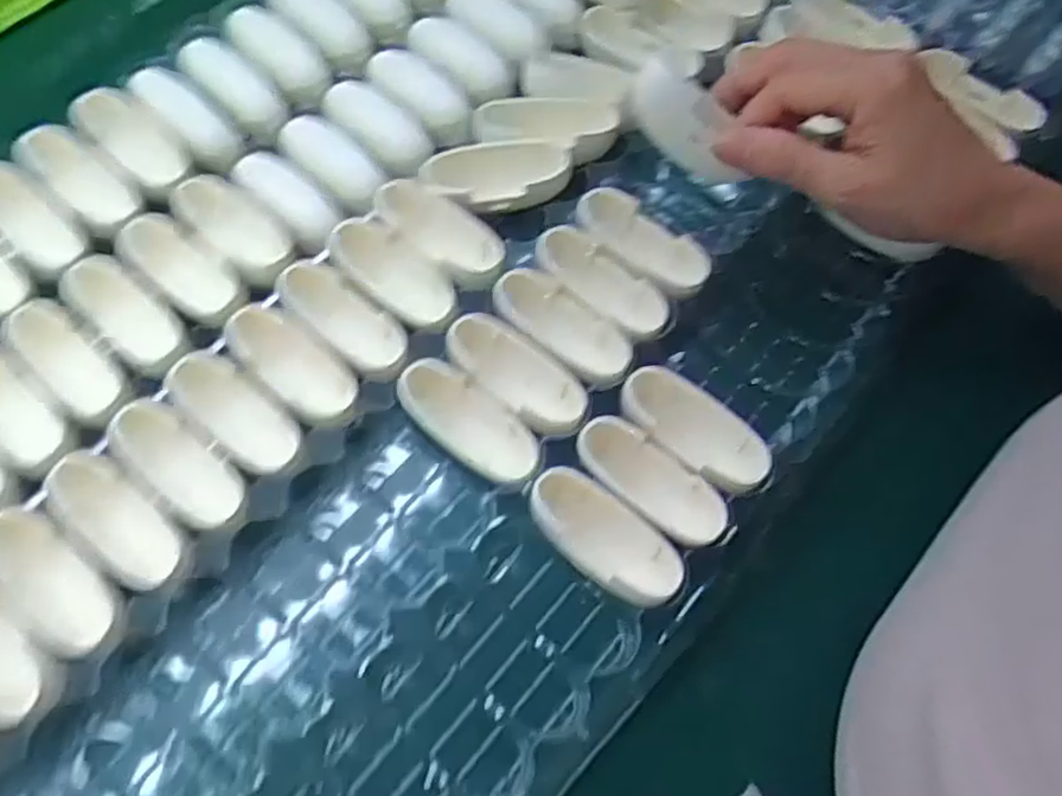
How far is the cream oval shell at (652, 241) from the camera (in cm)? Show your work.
Opposite edges: (582, 195), (705, 282)
Actual span ≈ 7.2 cm
Span in pixels = sqrt((705 - 582)^2 + (282 - 195)^2) = 151 px
Focal length ≈ 810 px
Depth = focal length * actual span / span in pixels = 810 * 7.2 / 151 = 38.6 cm
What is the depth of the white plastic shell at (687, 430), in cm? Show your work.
Opposite edges: (631, 374), (763, 483)
Actual span ≈ 7.5 cm
Span in pixels = sqrt((763 - 631)^2 + (483 - 374)^2) = 171 px
Depth = focal length * actual span / span in pixels = 810 * 7.5 / 171 = 35.5 cm
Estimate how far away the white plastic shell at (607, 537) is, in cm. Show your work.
Opposite edges: (532, 483), (675, 595)
Actual span ≈ 7.5 cm
Span in pixels = sqrt((675 - 532)^2 + (595 - 483)^2) = 182 px
Depth = focal length * actual span / span in pixels = 810 * 7.5 / 182 = 33.4 cm
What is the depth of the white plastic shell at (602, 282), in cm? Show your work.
Opposite edges: (540, 235), (664, 329)
Actual span ≈ 7.2 cm
Span in pixels = sqrt((664 - 540)^2 + (329 - 235)^2) = 156 px
Depth = focal length * actual span / span in pixels = 810 * 7.2 / 156 = 37.4 cm
